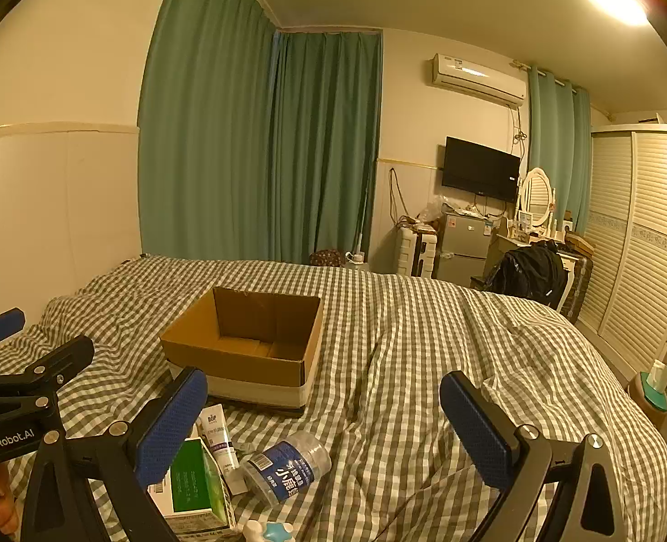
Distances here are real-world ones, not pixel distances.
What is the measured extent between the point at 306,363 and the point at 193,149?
1.313 meters

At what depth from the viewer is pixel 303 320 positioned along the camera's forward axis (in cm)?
50.9

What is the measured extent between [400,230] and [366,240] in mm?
451

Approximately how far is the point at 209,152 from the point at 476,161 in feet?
6.692

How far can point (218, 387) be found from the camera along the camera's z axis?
350mm

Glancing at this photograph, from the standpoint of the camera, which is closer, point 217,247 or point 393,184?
point 217,247

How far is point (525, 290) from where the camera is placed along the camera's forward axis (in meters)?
1.206

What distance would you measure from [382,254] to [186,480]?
2365mm

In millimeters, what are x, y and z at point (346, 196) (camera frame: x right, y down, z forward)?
(121, -667, 2436)

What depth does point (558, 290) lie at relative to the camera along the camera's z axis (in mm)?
1127

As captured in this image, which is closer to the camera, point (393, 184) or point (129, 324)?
point (129, 324)

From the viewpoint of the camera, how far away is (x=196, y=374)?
9.7cm

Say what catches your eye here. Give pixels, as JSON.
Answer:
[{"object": "blue star", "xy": [276, 534]}, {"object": "clear plastic bottle", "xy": [286, 470]}]

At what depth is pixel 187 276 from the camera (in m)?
0.764

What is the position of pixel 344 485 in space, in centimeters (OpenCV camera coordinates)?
(1.5, 24.1, 24.8)

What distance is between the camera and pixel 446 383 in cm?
10.1

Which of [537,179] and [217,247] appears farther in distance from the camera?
[537,179]

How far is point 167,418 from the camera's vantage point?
0.236 feet
